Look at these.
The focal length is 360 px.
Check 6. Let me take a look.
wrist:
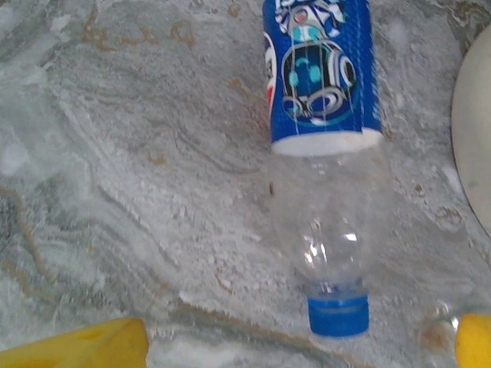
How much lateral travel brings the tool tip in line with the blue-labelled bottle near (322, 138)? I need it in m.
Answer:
right 0.010 m
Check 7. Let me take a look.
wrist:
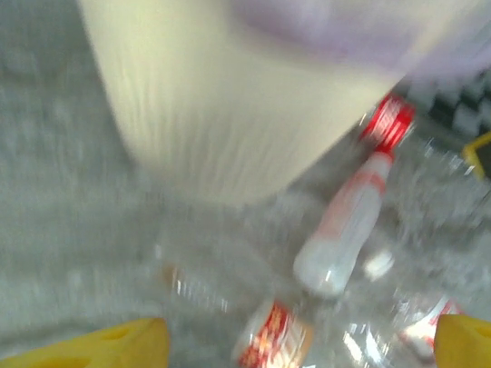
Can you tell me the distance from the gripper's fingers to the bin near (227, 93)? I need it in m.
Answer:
0.141 m
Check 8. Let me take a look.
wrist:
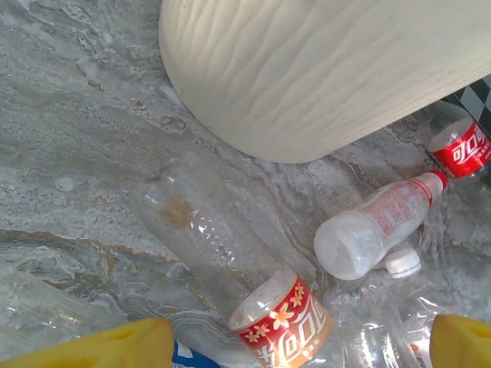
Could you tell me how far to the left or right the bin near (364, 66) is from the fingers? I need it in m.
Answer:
right 0.033 m
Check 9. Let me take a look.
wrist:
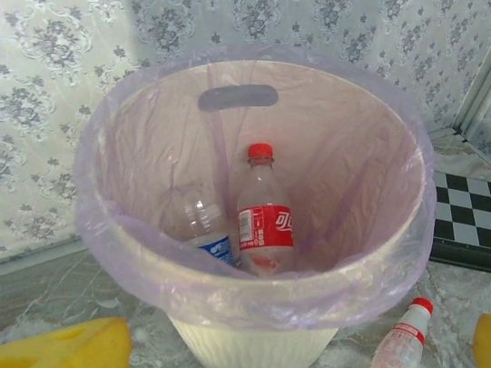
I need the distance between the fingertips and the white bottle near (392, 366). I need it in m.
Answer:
0.376 m
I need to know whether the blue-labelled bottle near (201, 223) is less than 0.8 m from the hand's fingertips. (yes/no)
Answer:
yes
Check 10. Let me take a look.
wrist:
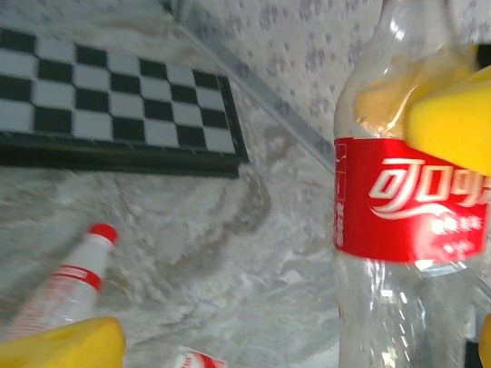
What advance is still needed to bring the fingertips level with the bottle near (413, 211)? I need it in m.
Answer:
0.050 m
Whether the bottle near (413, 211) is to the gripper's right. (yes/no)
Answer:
yes
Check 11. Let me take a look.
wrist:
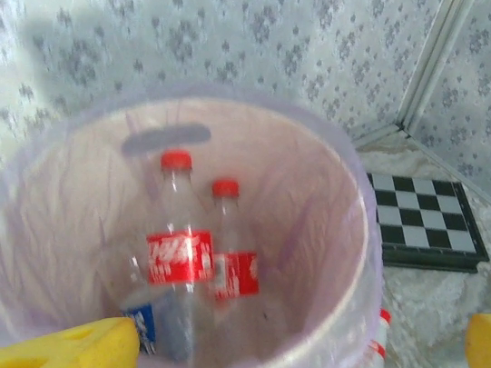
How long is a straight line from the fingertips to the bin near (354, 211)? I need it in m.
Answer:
0.196 m
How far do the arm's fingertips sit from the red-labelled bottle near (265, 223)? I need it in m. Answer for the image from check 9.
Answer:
0.298 m
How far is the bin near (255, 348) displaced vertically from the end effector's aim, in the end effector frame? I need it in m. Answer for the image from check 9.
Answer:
down 0.177 m
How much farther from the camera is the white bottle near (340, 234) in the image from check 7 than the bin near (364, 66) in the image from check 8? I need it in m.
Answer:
0.166 m
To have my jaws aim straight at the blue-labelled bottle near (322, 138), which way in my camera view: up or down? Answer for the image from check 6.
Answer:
up
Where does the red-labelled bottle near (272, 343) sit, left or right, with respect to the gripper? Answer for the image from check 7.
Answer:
left
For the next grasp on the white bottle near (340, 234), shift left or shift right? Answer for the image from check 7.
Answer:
right
